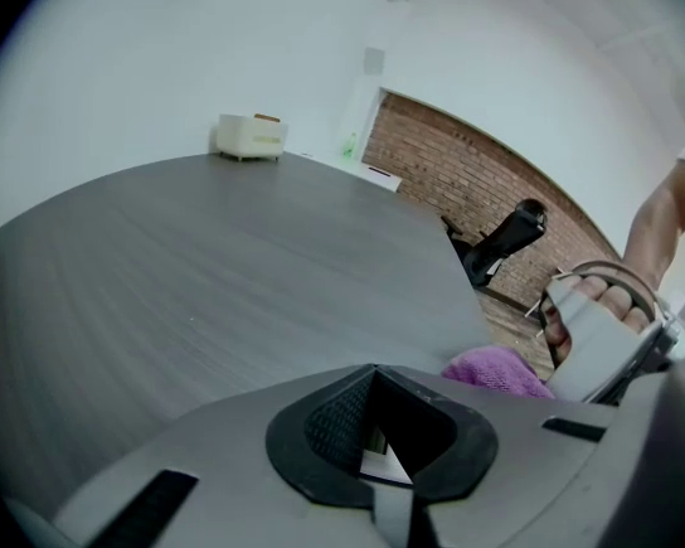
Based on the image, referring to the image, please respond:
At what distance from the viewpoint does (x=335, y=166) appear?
0.86 m

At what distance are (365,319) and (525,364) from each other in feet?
0.45

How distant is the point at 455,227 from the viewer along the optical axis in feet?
4.22

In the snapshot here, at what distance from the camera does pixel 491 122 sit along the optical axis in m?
1.07

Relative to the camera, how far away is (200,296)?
0.14 m

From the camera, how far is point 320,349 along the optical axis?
0.442 feet

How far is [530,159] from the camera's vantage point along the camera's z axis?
3.547 feet

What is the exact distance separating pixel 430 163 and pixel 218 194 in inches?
70.00

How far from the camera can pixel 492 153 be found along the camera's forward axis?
1.24 meters

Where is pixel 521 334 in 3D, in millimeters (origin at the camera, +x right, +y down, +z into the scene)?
(1830, 637, 1403)

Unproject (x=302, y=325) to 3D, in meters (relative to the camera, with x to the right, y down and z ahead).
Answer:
(-0.032, 0.041, 0.147)

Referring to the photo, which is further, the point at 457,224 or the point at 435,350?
the point at 457,224

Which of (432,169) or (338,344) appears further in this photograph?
(432,169)

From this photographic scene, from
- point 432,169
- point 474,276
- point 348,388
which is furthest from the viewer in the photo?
point 432,169

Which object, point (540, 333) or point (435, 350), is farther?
point (540, 333)

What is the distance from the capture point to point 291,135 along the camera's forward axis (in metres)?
0.84

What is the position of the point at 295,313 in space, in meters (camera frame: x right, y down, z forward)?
(-0.039, 0.032, 0.155)

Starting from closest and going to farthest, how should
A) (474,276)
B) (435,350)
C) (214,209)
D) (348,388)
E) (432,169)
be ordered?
(348,388)
(435,350)
(214,209)
(474,276)
(432,169)

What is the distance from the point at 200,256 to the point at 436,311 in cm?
26.3

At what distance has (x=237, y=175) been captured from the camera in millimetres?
392

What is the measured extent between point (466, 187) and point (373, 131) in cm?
101.1

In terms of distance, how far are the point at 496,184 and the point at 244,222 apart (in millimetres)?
2086
